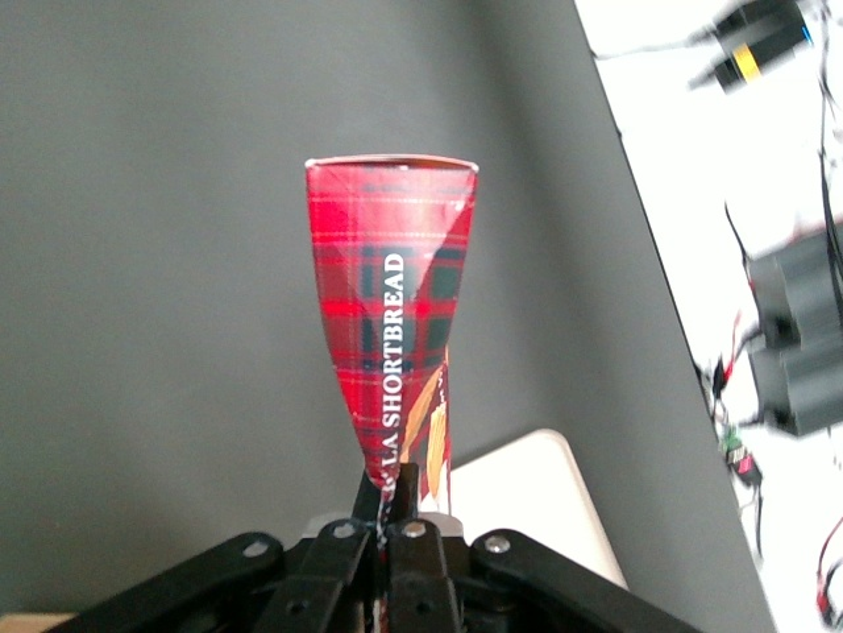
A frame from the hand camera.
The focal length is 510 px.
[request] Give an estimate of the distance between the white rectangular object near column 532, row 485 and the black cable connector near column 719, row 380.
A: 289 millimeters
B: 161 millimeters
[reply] A
